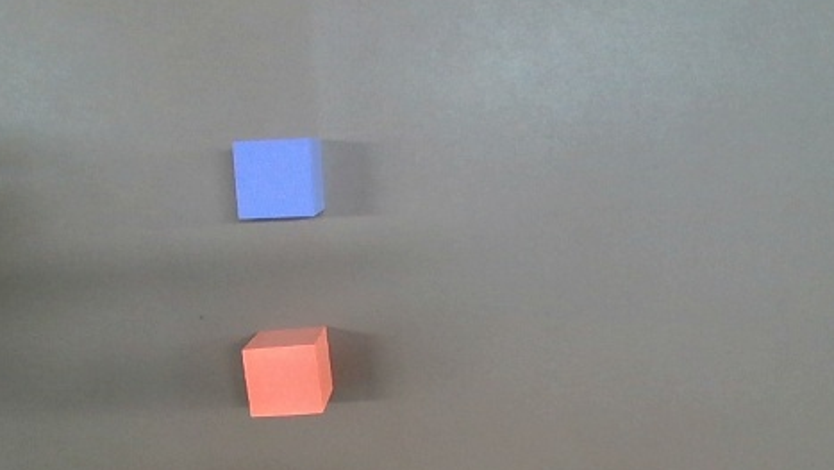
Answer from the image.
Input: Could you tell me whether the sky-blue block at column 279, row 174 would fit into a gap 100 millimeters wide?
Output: Yes.
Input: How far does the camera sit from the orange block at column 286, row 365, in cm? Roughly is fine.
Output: 57 centimeters or so.
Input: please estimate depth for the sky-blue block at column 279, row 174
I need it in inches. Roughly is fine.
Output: Somewhere near 21 inches.
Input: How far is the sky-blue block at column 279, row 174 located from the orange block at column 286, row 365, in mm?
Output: Roughly 155 millimeters.
